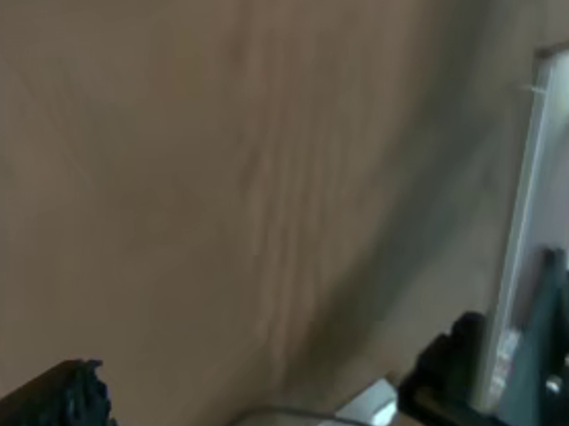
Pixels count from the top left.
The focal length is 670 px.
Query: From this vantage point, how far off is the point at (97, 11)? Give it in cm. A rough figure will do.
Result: 29
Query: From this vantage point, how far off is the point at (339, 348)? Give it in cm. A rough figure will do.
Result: 65
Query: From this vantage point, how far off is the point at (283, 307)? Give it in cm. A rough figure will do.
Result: 54
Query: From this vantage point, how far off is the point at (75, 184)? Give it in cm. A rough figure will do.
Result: 35
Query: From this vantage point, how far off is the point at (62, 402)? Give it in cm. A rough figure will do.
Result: 9
